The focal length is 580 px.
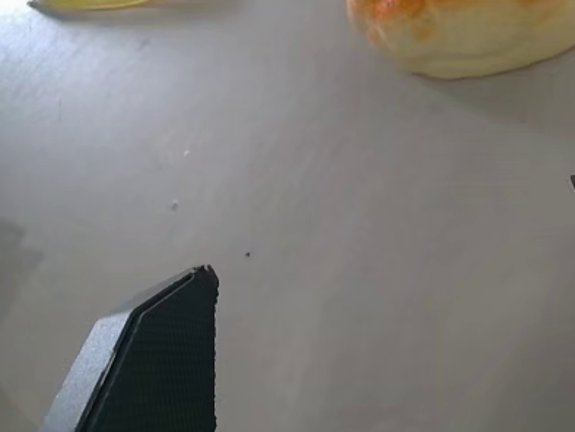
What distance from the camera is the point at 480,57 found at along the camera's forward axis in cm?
15.6

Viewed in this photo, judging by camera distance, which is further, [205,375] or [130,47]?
[130,47]

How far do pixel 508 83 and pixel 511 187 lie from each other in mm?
34

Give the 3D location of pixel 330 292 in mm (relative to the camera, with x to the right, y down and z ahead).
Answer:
(12, 21, 160)

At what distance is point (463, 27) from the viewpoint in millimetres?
149

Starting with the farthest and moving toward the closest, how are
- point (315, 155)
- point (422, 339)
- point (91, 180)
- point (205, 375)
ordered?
point (91, 180)
point (315, 155)
point (422, 339)
point (205, 375)

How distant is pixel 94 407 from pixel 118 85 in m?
0.244

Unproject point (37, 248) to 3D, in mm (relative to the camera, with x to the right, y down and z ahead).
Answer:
(-105, 14, 252)

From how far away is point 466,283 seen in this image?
5.46 inches

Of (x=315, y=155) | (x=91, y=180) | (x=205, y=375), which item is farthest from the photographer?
(x=91, y=180)

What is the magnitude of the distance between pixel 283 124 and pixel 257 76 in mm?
35

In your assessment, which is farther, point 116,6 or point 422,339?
point 116,6

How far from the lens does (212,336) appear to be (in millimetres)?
111

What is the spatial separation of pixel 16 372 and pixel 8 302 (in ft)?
0.123

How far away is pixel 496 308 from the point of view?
0.131 metres

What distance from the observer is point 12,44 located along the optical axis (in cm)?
40.5

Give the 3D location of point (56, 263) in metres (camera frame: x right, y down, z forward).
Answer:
(-0.092, 0.019, 0.239)

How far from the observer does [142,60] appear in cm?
29.1

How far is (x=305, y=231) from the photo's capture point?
0.176 m

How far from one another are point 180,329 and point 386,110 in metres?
0.112

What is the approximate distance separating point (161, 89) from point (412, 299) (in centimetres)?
16.9

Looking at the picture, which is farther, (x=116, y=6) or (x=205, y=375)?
(x=116, y=6)

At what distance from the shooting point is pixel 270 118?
0.211 metres
